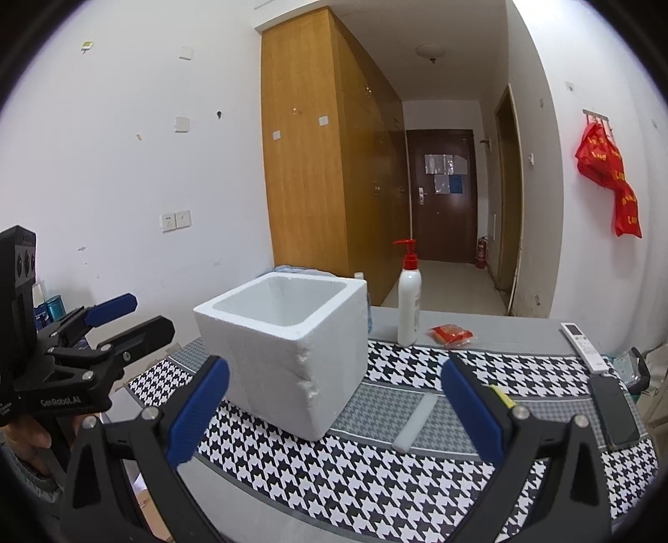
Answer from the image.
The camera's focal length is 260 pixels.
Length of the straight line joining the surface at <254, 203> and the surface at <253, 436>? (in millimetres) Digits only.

1549

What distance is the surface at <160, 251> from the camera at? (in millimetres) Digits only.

1017

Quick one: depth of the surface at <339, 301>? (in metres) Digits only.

0.296

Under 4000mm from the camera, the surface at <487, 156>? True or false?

true

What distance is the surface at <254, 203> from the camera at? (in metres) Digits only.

1.583

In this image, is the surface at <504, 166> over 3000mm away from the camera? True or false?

false

